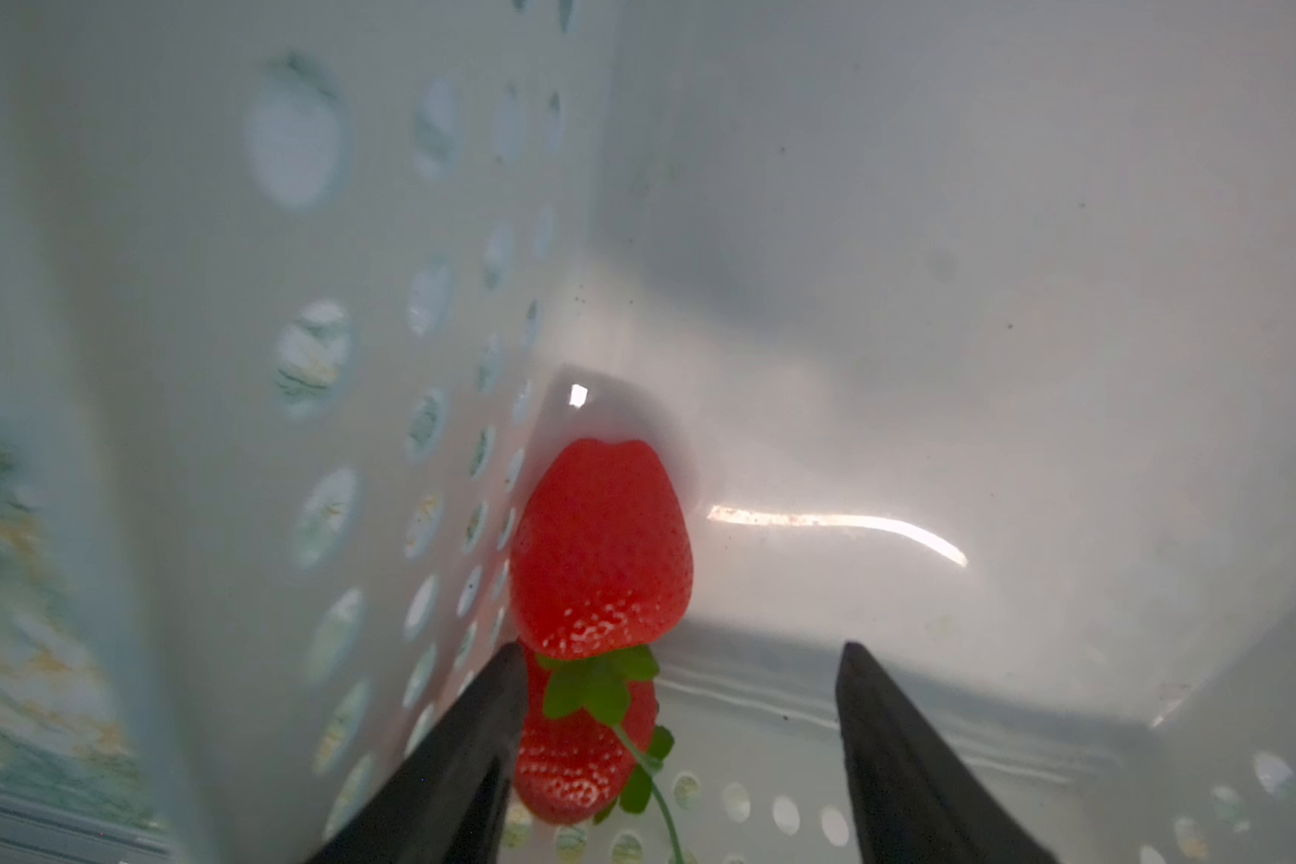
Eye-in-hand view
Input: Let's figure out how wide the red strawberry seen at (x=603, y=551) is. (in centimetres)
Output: Somewhere near 3.9 cm.
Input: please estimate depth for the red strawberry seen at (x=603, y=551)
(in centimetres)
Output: Roughly 10.9 cm from the viewpoint.
